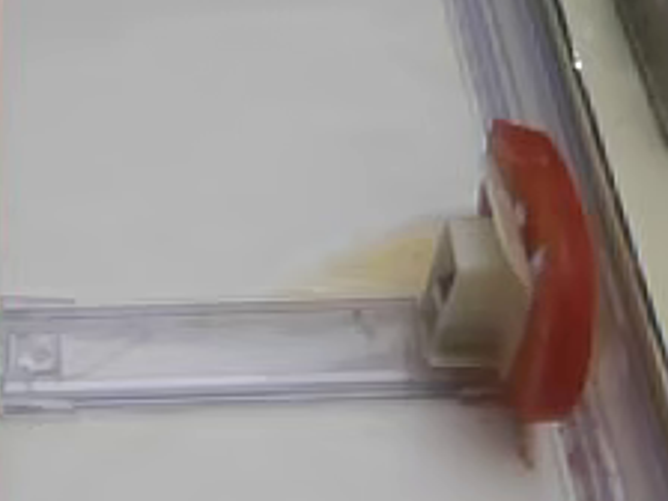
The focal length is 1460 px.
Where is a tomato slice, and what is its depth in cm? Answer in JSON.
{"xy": [550, 368], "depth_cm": 35.7}
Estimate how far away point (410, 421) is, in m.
0.398
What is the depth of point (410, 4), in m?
0.493
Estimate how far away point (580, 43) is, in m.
0.479
